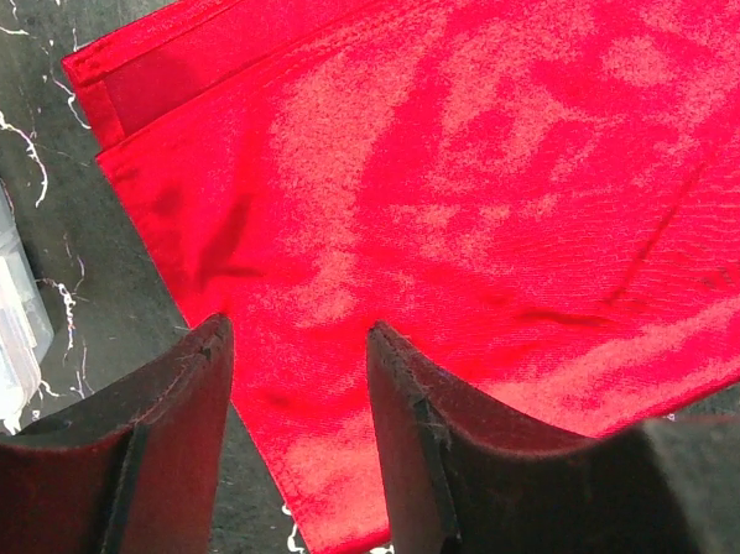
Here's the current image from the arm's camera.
Determine the axial distance between the fingertips and the cloth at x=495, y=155. Give it in cm.
=> 8.0
Before grasping the cloth, should you move the gripper right?
=> Yes.
